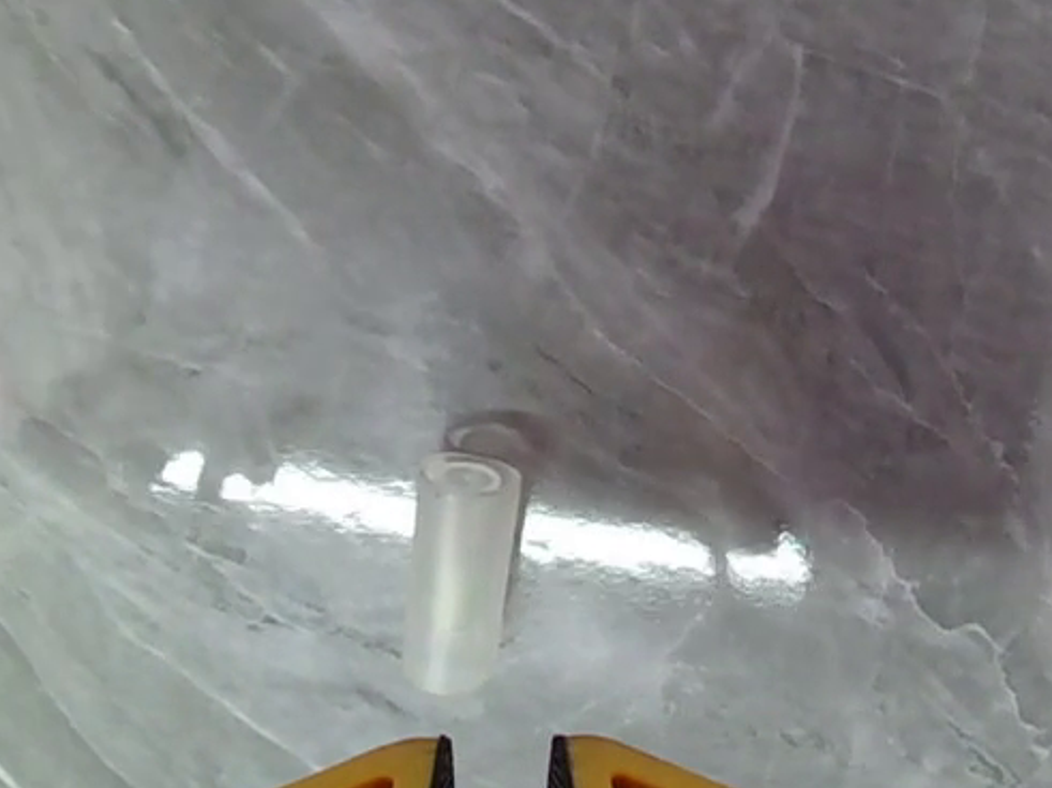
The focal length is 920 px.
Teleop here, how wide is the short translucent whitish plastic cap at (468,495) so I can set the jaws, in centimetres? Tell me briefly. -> Around 1.6 cm across.
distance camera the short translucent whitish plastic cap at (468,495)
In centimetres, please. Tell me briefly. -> I'd estimate 13.7 cm.
